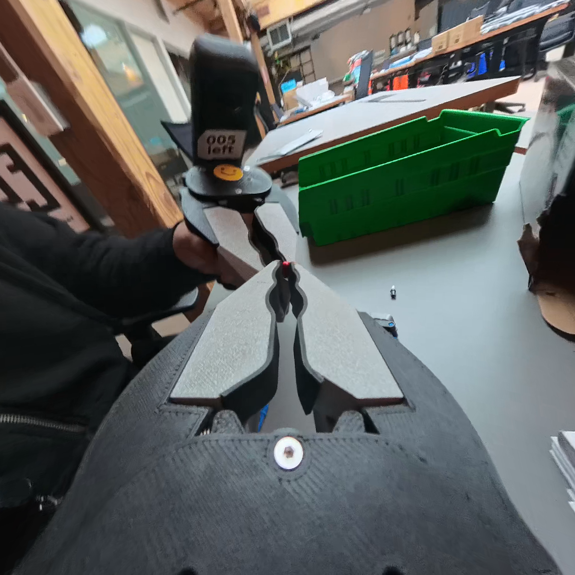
how far past the surface at column 496, row 286 is the surface at column 383, row 1, depth-wise
(Unit: millimeters) Tell me briefly. About 4590mm further away.
Next, the distance between the surface at column 479, row 243 and the surface at column 496, row 286. (Unit: millimeters) Tell me briefly. Roughly 80mm.
Work out how far the surface at column 370, row 228 is from the surface at column 104, row 120. (Unit: millimeters) Tell me briefly. Straight line: 880mm.
How far off is the surface at column 364, row 108 from whoever took this picture, in millimeters? Tell me briefly. About 1071mm from the camera.
Depth to the surface at column 370, row 228, please. (Unit: millimeters) Answer in a sentence. Its depth is about 381mm.
Farther one, the surface at column 104, row 120 or the surface at column 466, row 328? Answer in a sentence. The surface at column 104, row 120 sits farther back.
Could you estimate how far the surface at column 479, row 243 is from the camera, in millimeters? Tell me briefly. About 296mm.
